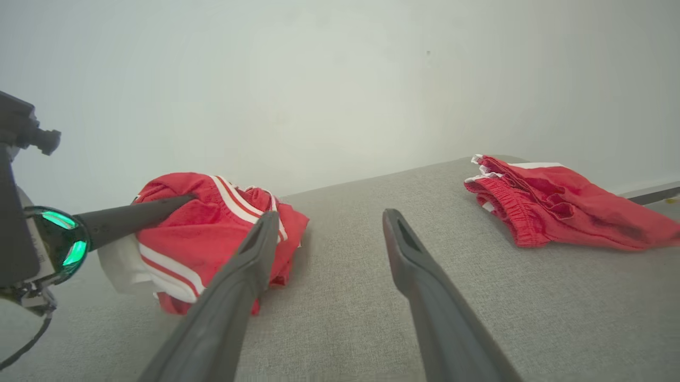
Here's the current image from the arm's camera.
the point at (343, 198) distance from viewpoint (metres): 0.44
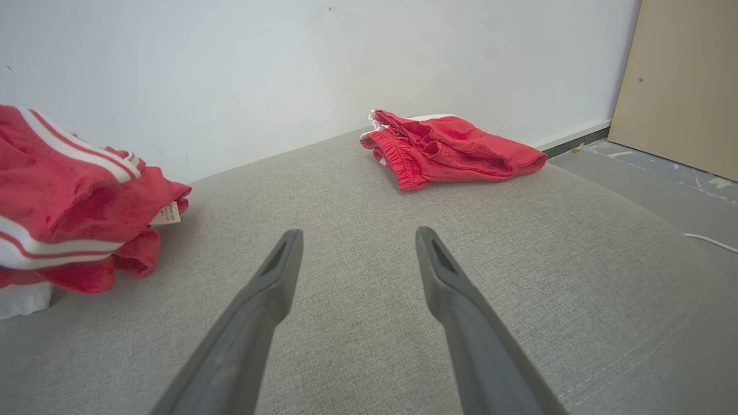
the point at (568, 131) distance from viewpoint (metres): 0.88
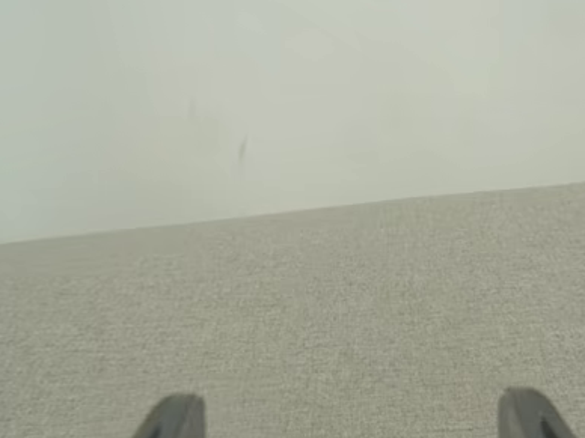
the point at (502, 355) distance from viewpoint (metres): 0.28
